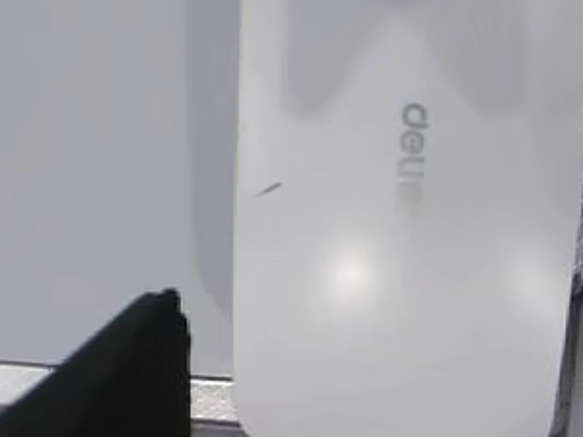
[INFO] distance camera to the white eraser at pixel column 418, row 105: 6.2 in
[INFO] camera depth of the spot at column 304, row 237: 6.6 in
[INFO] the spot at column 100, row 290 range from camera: 8.8 in
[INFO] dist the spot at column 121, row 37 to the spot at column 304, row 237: 2.6 in
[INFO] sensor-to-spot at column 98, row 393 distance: 3.8 in
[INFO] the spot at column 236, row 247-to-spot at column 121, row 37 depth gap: 1.3 in
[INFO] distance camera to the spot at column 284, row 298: 6.9 in
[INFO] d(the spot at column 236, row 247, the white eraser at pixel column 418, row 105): 1.6 in
